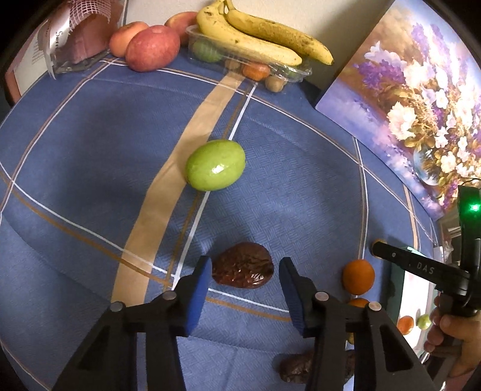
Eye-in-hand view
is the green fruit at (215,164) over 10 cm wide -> No.
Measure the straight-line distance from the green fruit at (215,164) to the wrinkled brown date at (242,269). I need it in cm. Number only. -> 7.6
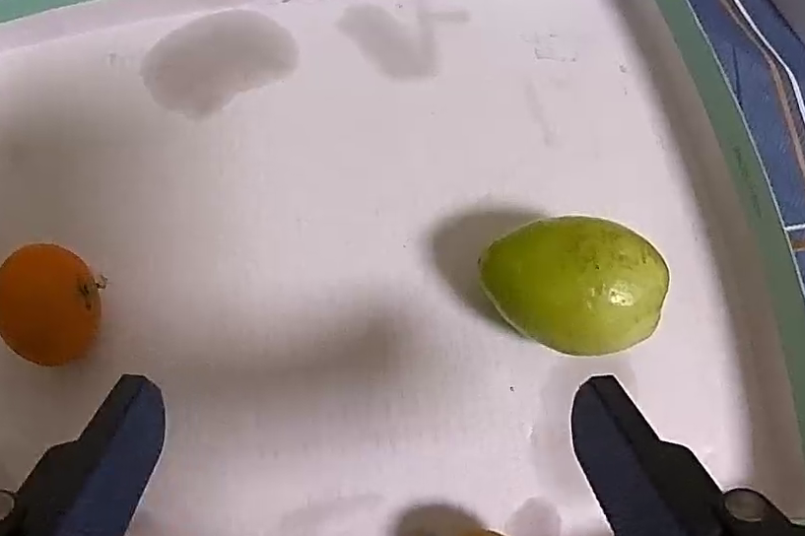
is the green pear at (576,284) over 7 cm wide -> No.
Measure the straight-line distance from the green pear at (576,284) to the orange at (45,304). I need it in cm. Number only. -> 14.4
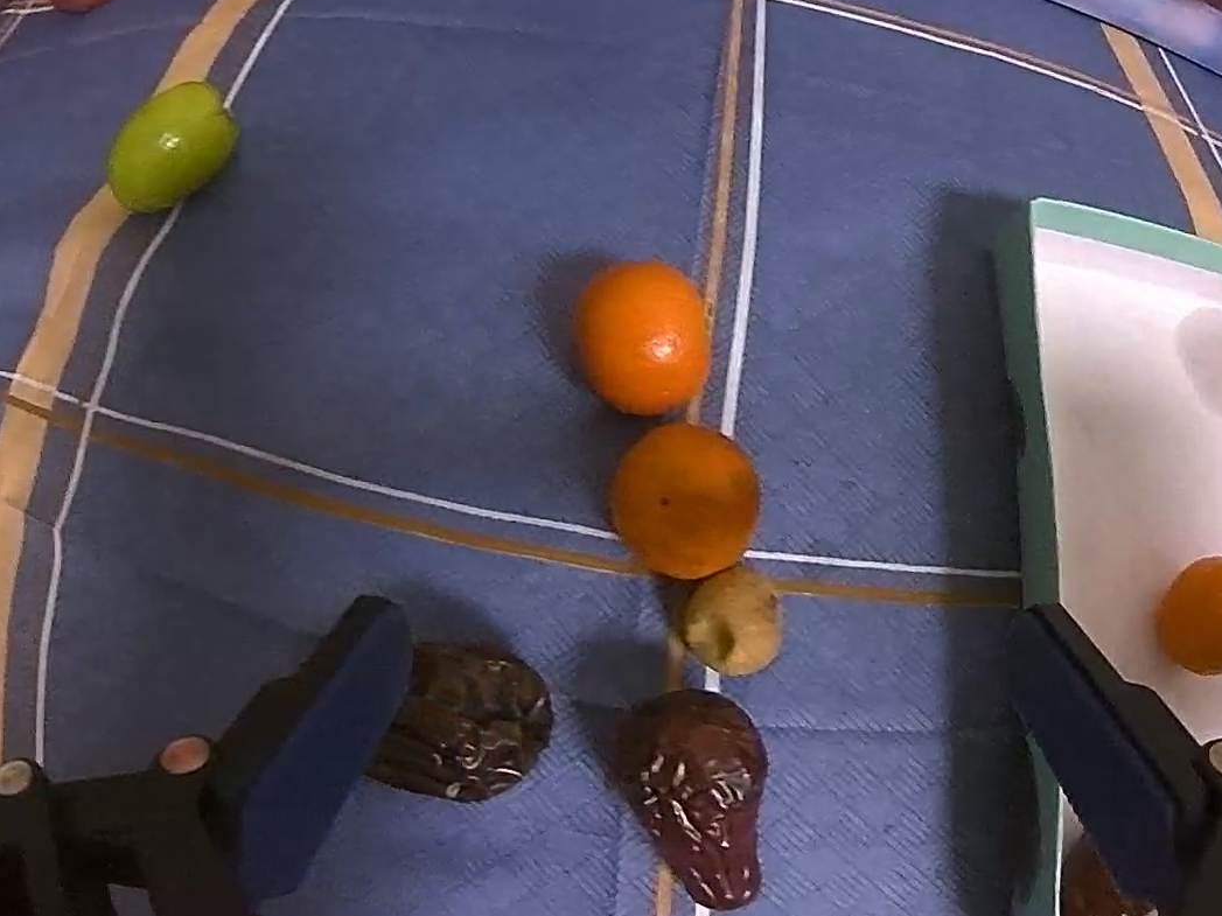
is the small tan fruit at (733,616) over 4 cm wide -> No.
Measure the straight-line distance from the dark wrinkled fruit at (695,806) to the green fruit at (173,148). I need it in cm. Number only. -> 24.4
